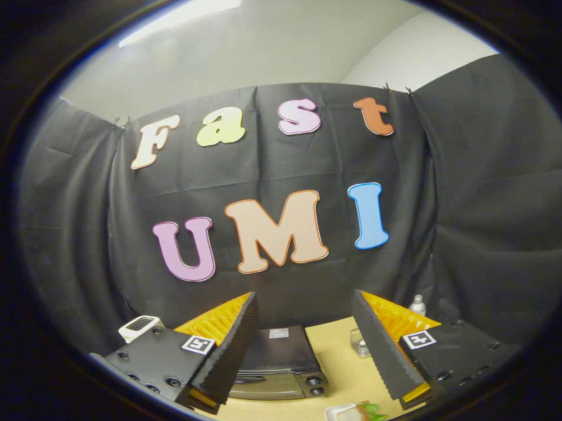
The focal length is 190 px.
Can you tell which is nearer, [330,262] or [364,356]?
[364,356]

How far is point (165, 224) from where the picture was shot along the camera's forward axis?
2.444ft

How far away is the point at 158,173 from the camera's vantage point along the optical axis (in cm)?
77.6

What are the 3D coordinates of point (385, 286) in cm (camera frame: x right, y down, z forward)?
(46.6, 40.1, 72.8)

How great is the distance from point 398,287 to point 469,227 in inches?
19.14

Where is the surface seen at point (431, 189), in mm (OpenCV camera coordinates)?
(783, -139, 790)

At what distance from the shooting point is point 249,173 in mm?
777

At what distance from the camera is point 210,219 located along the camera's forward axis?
0.744 meters

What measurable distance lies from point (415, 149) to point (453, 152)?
0.721 ft

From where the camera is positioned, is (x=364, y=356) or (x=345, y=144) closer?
(x=364, y=356)

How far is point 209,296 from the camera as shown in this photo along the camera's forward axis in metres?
0.711

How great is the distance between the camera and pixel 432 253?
0.791 meters

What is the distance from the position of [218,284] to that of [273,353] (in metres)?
0.447

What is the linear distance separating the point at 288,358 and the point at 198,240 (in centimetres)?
60.0

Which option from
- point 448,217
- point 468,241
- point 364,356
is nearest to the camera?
point 364,356

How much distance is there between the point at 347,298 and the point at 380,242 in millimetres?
320

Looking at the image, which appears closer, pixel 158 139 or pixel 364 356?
pixel 364 356

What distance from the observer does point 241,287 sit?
0.718m

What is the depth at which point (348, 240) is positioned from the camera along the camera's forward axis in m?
0.754

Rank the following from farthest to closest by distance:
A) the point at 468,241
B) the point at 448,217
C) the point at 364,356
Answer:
1. the point at 448,217
2. the point at 468,241
3. the point at 364,356

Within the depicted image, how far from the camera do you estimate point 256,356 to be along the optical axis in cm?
33.0

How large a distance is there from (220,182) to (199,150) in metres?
0.220

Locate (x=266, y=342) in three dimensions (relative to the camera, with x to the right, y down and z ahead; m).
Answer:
(-0.055, 0.398, 0.400)
